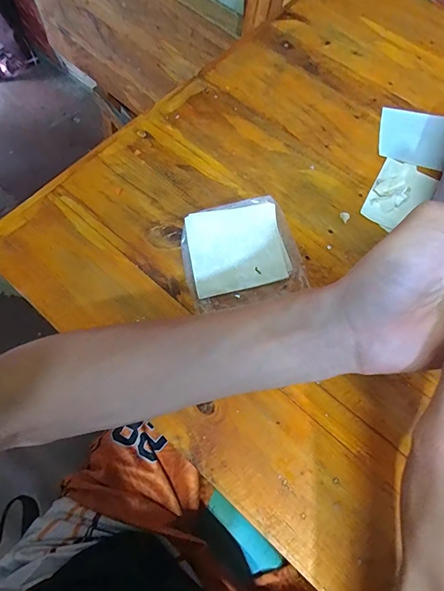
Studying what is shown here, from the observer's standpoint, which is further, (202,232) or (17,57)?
(17,57)

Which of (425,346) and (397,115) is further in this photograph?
(397,115)

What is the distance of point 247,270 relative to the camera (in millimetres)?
331

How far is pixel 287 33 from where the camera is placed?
46.7 cm

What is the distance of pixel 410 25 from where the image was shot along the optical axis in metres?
0.48

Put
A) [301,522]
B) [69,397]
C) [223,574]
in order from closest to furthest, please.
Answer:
[69,397]
[301,522]
[223,574]

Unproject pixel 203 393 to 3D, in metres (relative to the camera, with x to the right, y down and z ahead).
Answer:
(-0.012, 0.062, 0.246)

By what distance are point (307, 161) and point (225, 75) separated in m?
0.15

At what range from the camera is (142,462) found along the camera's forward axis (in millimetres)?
494

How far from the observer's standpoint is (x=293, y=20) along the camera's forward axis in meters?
0.47

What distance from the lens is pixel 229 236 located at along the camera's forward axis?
340 millimetres

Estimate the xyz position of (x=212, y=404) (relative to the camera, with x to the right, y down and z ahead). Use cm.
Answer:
(-0.7, 8.7, 30.8)

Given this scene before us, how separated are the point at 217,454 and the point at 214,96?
1.201 ft

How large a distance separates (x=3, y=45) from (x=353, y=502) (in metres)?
1.71

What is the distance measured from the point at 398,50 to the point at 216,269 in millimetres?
370

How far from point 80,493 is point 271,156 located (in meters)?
0.46

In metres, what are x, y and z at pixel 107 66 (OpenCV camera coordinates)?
(-0.273, -0.543, 0.919)

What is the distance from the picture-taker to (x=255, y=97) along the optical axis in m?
0.43

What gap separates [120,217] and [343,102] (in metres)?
0.28

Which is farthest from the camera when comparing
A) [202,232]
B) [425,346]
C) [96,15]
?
[96,15]

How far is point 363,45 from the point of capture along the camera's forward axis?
46.3 centimetres

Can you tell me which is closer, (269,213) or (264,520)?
(264,520)

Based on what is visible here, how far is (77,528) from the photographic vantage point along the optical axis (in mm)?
461
